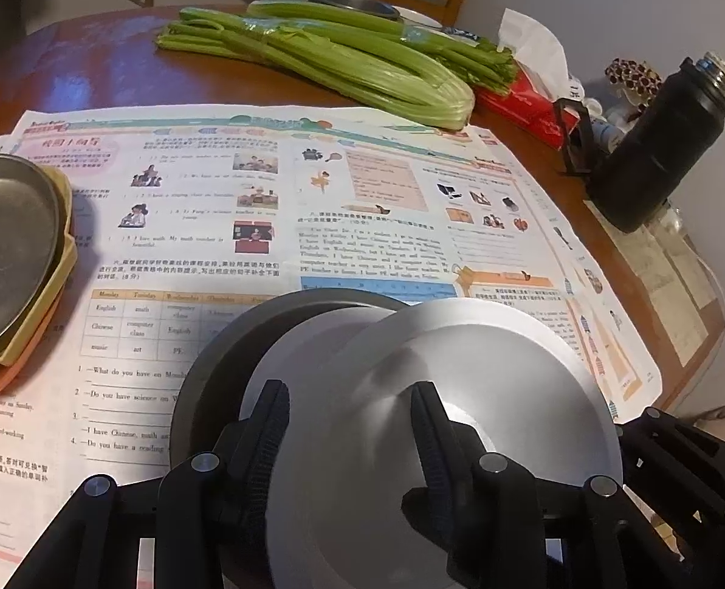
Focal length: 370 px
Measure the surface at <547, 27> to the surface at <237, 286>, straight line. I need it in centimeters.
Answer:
112.8
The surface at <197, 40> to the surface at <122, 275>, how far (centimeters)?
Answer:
34.9
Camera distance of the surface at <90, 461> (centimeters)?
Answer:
12.8
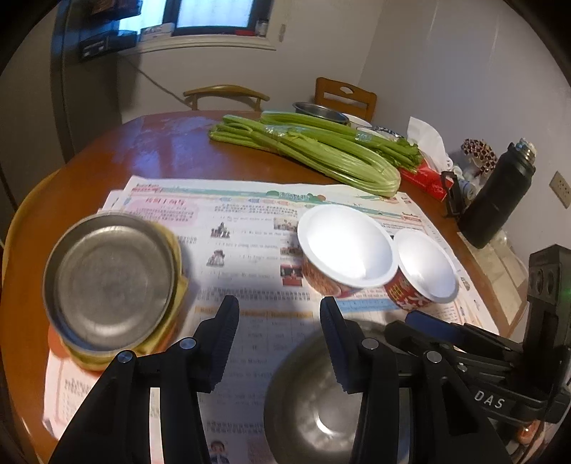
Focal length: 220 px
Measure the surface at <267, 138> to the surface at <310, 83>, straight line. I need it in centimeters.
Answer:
110.5
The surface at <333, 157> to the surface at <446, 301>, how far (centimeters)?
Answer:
29.6
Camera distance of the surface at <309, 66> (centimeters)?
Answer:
102.5
